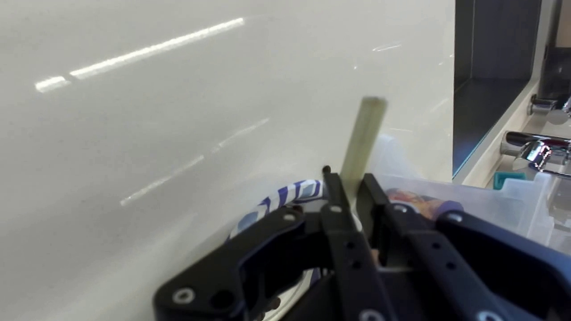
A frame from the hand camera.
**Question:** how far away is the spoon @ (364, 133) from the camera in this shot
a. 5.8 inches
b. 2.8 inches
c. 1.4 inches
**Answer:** a

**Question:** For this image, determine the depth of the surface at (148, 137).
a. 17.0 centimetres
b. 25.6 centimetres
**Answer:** a

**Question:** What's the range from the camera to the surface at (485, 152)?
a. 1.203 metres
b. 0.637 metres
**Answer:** b

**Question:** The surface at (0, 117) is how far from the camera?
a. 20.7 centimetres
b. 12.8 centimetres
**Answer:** b

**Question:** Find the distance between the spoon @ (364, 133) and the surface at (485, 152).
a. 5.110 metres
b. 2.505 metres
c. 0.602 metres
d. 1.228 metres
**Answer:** c

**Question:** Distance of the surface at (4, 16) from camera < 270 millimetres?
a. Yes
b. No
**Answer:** a

